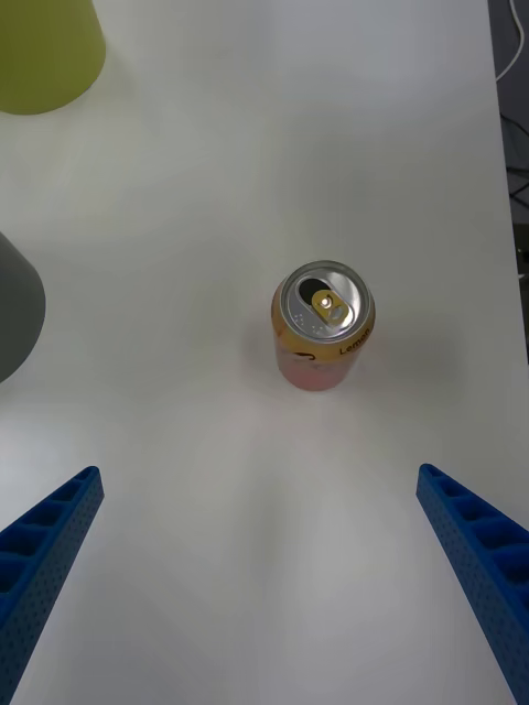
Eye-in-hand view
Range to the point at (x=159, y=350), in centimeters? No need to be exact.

39 cm.

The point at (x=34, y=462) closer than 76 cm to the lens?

Yes

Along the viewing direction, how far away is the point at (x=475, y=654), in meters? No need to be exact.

It's 0.30 m away.

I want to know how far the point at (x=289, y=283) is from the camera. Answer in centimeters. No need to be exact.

Estimated at 27 cm.

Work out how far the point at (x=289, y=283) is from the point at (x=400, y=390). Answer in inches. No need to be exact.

About 6 in.

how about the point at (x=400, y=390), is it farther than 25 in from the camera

No

